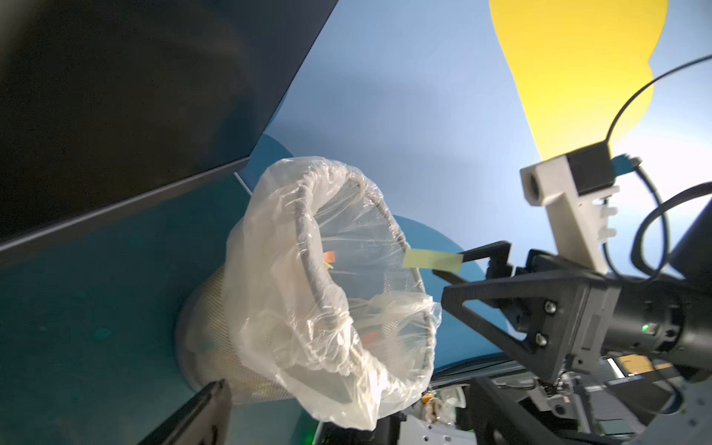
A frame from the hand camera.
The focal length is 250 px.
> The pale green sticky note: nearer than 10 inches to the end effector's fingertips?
Yes
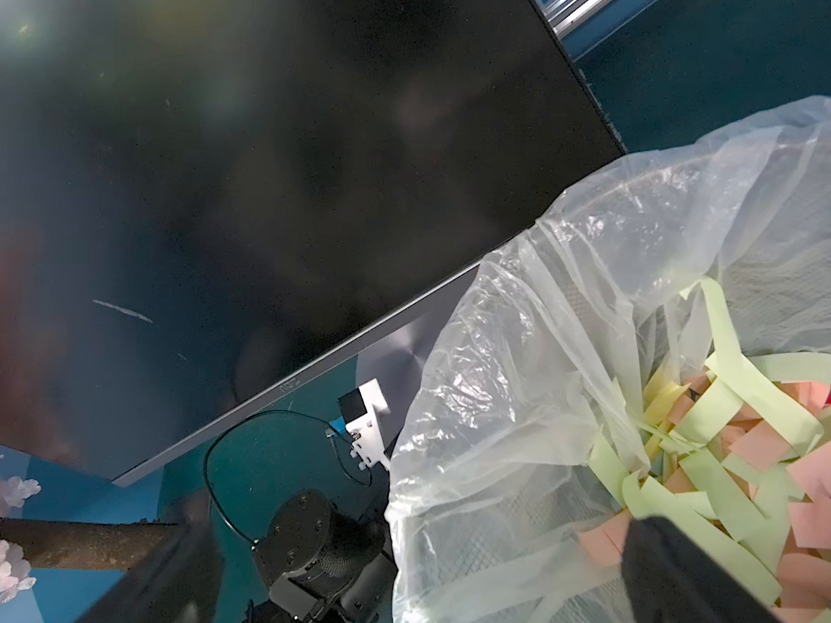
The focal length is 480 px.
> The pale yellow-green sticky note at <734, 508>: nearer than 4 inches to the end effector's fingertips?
No
